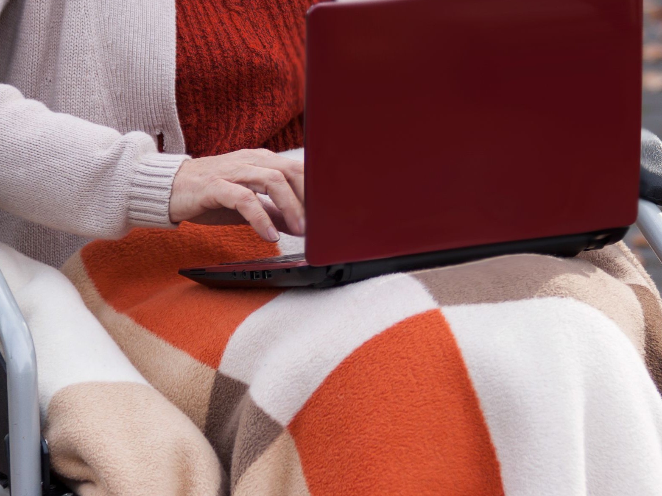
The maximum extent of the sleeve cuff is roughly 8 centimeters.
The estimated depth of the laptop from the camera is 169 centimeters.
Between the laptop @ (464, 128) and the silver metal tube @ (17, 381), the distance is 48 centimeters.
